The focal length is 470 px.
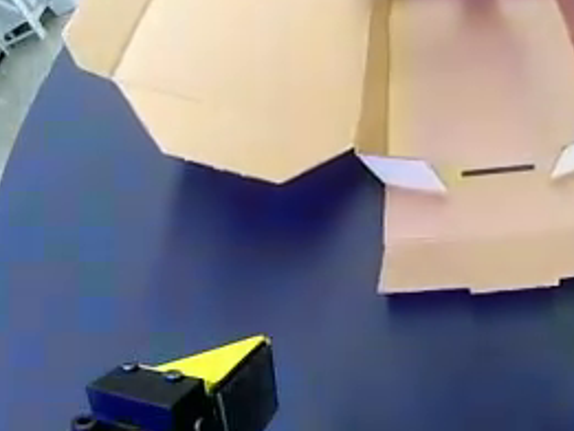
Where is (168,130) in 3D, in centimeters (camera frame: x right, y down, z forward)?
(-6.0, -4.0, 22.3)

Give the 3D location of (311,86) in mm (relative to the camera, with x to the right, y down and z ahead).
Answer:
(12, -73, 258)

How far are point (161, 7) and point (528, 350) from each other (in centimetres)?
27.1

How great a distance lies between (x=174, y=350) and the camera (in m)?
0.291

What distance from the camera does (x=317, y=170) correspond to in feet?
0.996

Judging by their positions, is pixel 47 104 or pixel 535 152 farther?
pixel 47 104

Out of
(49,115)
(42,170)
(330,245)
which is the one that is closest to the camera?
(330,245)

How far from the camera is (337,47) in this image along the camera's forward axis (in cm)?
27.5

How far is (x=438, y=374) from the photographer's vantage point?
0.717ft

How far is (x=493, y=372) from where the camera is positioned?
0.679 feet

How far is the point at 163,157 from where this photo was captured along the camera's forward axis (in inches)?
14.67

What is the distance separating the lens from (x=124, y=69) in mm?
223

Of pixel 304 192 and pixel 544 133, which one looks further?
pixel 304 192

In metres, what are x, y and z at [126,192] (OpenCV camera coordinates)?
(-0.137, -0.017, 0.375)

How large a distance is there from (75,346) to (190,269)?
0.125m

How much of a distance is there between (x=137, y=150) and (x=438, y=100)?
0.256 meters

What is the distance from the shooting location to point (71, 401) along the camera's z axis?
31.2cm

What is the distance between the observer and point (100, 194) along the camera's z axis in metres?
0.389

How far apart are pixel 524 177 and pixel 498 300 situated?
7.5cm

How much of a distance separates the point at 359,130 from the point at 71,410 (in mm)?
295

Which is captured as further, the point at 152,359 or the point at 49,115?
the point at 49,115

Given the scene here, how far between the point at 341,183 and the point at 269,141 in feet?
0.229

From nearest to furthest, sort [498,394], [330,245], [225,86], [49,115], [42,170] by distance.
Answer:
[498,394] → [225,86] → [330,245] → [42,170] → [49,115]
